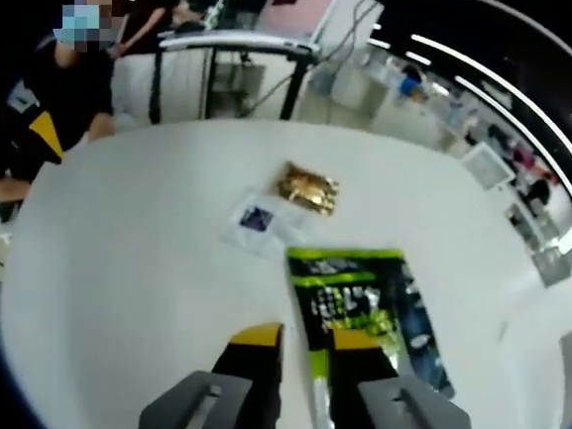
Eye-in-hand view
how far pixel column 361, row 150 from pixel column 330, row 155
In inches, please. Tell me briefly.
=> About 3 inches.
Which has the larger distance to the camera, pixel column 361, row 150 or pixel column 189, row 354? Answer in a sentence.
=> The more distant is pixel column 361, row 150.
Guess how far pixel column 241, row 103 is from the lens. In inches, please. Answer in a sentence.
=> It's about 63 inches away.
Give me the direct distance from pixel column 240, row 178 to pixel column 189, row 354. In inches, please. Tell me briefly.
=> Straight line: 6 inches.
